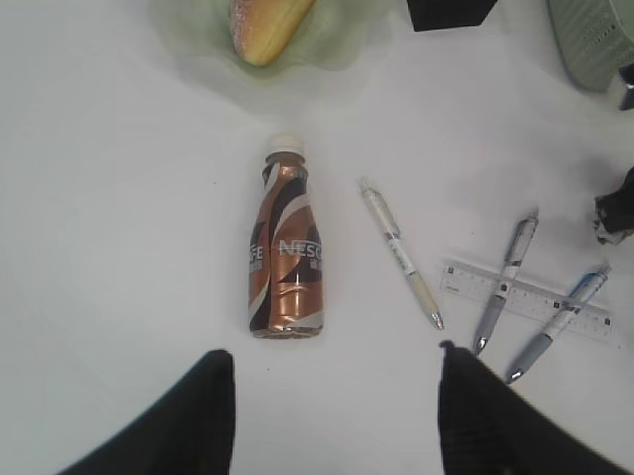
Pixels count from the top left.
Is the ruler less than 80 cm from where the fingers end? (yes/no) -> Yes
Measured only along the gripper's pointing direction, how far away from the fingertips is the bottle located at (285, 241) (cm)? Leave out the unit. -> 27.8
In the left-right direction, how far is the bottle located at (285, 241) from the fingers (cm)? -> left by 3.7
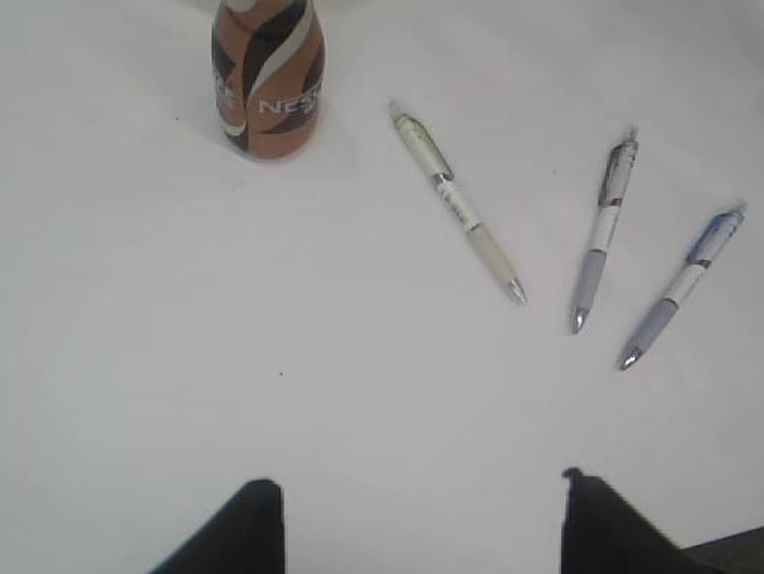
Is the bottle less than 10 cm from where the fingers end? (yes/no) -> No
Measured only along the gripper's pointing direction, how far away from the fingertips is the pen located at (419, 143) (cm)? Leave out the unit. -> 36.7
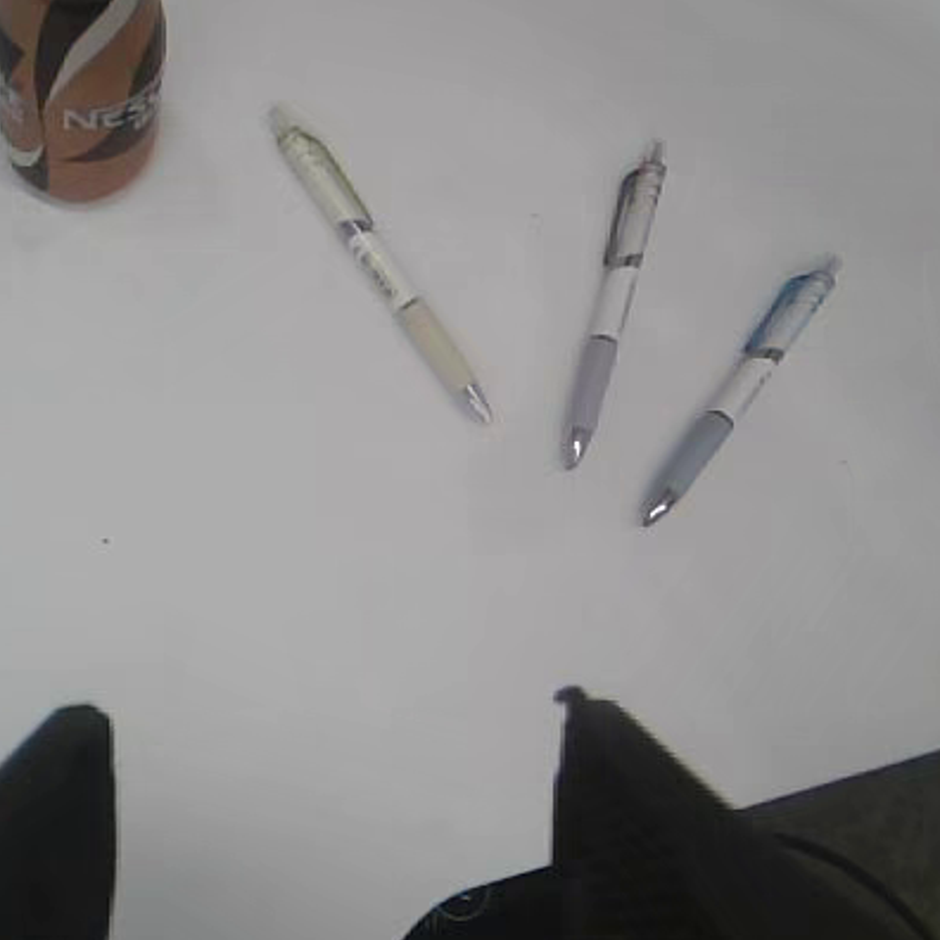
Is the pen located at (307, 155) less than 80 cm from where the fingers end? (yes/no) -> Yes
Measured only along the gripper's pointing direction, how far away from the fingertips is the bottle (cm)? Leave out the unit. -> 26.5
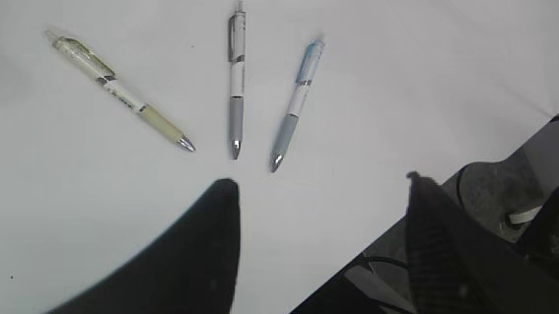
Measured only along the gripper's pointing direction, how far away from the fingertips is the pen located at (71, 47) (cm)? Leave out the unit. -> 27.0
